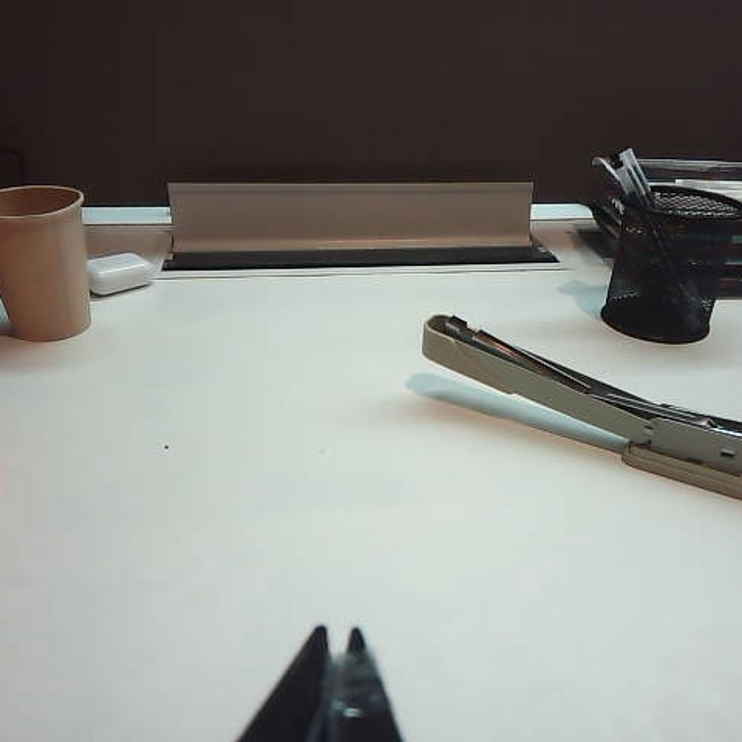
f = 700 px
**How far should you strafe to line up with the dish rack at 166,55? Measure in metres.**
The camera can't see the dish rack from here.

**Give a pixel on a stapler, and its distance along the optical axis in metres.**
670,435, 0.384 meters

